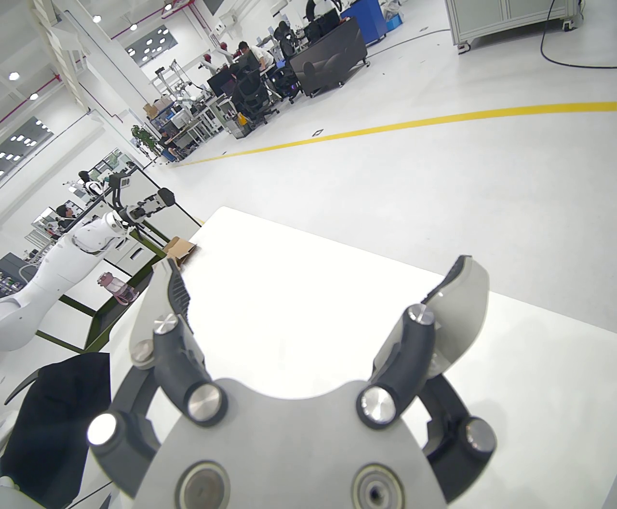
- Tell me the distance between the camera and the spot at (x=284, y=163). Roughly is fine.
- 2.6 m
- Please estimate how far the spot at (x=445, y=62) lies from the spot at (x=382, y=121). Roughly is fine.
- 1.1 m
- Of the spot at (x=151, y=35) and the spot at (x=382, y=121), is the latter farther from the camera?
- no
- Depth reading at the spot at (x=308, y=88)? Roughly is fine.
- 3.2 m
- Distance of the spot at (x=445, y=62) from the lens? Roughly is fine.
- 2.3 m
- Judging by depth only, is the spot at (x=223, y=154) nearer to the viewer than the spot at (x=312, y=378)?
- no
